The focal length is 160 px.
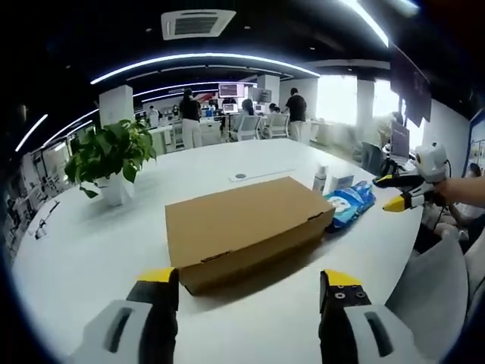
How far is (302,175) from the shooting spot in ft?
2.04

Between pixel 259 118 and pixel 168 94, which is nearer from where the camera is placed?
pixel 259 118

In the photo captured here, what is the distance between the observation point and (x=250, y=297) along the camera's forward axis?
223 mm

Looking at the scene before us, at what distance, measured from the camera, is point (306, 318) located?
0.602 ft

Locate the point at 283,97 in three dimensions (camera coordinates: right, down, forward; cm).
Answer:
(131.3, -392.1, 522.0)

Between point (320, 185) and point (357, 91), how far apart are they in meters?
4.78

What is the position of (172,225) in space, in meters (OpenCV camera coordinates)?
(-0.129, 0.045, 0.242)

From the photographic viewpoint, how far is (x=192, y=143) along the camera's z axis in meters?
2.58

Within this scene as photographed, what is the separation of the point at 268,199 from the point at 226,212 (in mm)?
84

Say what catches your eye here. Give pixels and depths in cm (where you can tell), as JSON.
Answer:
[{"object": "potted plant", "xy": [109, 155]}, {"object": "white table", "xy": [91, 249]}, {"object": "shoe box", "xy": [244, 227], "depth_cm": 24.1}]

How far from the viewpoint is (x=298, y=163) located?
0.74 meters

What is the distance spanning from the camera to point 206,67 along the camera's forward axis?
3495 mm

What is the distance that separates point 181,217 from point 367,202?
0.51 metres

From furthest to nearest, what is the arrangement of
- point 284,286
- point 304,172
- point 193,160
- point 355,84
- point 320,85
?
point 320,85 → point 355,84 → point 193,160 → point 304,172 → point 284,286

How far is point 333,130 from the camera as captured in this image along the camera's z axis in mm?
4067

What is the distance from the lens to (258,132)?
300.9cm

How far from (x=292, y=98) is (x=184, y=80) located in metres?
4.35

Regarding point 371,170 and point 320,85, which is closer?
point 371,170
